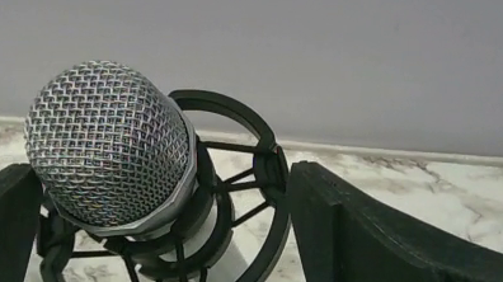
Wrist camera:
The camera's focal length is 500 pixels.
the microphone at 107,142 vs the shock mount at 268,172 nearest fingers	microphone
